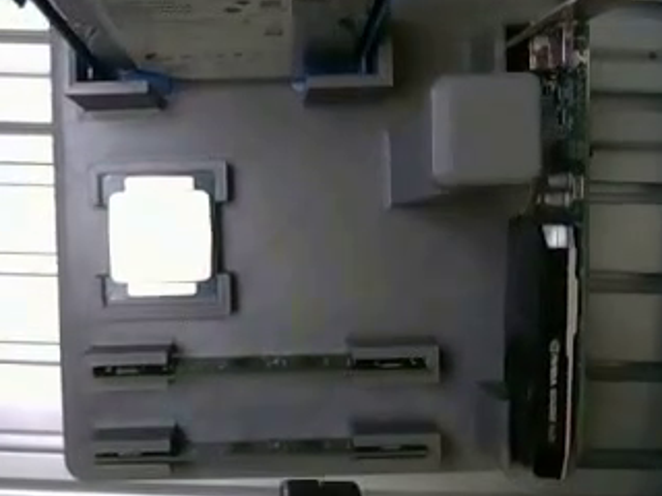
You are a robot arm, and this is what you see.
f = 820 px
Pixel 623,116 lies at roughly 14.6 in from the camera.
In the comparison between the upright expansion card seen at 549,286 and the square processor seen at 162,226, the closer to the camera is the upright expansion card.
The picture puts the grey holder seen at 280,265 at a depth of 13.7 in.
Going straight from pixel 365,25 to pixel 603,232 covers 6.2 in.
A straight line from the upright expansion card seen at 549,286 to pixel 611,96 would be 5.0 in long.
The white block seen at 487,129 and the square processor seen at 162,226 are 6.3 in apart.
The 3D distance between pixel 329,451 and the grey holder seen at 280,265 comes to 3.3 in.
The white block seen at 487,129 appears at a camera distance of 8.4 in.
